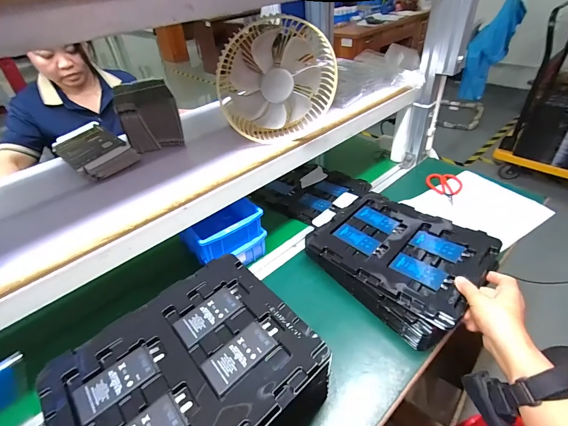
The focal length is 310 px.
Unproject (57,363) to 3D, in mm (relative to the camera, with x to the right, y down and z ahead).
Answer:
(-273, 181, 369)

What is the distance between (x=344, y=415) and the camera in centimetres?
42.8

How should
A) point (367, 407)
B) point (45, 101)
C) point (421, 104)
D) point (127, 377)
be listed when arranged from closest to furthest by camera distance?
point (127, 377), point (367, 407), point (421, 104), point (45, 101)

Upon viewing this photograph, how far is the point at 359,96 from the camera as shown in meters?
0.676

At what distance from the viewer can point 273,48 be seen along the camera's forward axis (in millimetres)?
486

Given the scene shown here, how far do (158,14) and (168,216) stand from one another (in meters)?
0.252

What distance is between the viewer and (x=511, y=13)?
1843mm

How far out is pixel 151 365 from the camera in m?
0.365

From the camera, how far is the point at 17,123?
0.827 meters

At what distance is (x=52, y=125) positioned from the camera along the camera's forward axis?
0.890 metres

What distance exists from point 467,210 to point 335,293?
0.393 metres

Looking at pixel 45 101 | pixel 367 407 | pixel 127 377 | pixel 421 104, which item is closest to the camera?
pixel 127 377

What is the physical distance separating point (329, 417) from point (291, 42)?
1.783 ft

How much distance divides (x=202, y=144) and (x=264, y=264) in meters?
0.272

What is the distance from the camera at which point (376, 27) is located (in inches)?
91.75

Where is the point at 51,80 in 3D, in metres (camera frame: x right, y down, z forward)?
(-0.665, -0.379, 0.865)

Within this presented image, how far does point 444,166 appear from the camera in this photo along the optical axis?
0.876 m

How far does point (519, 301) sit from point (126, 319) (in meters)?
0.527

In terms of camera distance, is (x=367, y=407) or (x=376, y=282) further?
(x=376, y=282)

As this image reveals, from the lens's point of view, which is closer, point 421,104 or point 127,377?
point 127,377

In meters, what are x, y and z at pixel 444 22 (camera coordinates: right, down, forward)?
(0.336, -0.401, 0.648)

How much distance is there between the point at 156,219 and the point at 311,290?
31.0 cm

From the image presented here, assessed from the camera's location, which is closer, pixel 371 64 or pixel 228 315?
pixel 228 315
